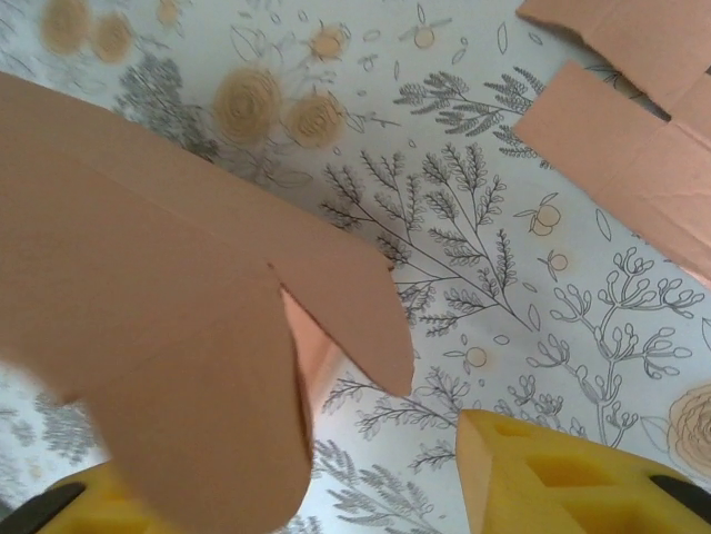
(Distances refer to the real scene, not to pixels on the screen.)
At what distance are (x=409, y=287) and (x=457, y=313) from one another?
0.03 m

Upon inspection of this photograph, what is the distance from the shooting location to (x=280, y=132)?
0.23 m

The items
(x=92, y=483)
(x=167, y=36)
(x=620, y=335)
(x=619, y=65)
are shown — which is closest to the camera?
(x=92, y=483)

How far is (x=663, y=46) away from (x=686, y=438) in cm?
15.1

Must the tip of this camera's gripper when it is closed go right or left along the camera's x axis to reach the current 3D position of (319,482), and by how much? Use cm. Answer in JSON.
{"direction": "left", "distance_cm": 2.2}

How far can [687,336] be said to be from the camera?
0.17 metres

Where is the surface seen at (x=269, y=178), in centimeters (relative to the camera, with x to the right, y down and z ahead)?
(-4.7, -4.6, 22.8)

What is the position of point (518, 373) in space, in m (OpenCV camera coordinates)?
(0.071, 0.047, 0.191)

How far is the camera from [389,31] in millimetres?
205

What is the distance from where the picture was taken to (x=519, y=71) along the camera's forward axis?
187mm

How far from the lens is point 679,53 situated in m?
0.15

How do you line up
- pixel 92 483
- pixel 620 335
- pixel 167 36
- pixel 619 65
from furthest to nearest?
pixel 167 36
pixel 620 335
pixel 619 65
pixel 92 483

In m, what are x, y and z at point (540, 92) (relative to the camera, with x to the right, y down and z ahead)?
(0.078, -0.075, 0.185)

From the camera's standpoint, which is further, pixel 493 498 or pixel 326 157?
pixel 326 157

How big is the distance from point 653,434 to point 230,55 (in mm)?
270

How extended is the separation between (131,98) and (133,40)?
0.03 m

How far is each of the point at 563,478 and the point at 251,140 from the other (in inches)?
8.24

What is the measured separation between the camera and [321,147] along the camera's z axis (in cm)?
21.8

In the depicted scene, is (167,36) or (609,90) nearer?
(609,90)

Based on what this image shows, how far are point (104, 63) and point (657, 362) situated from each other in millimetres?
331

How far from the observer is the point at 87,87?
266 mm

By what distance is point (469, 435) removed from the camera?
84mm

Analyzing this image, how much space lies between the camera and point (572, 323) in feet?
0.60

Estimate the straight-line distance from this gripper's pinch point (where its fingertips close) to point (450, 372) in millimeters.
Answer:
116

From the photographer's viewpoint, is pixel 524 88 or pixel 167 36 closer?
pixel 524 88

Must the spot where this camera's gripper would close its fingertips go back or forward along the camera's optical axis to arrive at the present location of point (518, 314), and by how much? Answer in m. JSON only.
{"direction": "forward", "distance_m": 0.097}

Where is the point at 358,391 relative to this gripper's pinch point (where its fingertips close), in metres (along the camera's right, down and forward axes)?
(-0.001, 0.026, 0.122)
